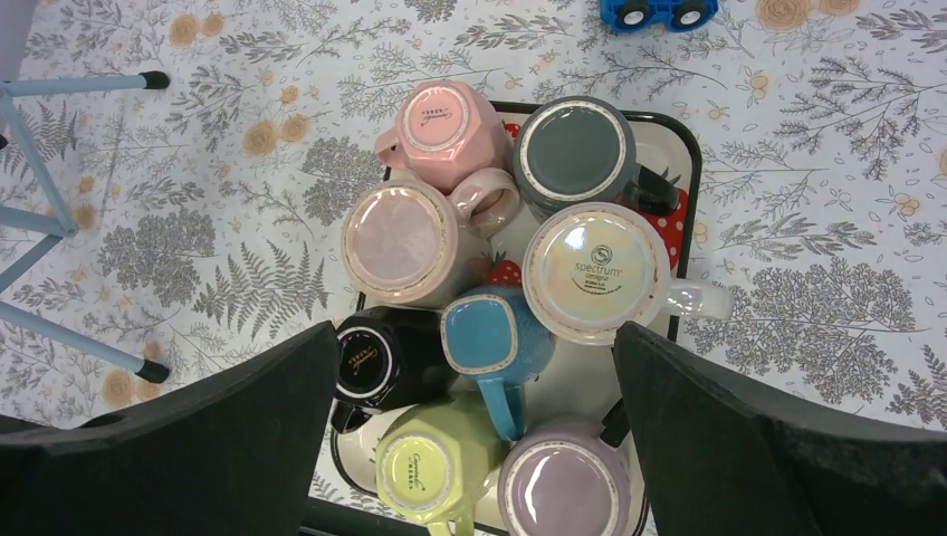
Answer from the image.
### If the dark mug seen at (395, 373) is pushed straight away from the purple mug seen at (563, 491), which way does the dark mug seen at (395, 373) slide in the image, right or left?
left

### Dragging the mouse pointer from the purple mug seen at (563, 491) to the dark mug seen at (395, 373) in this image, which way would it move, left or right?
left

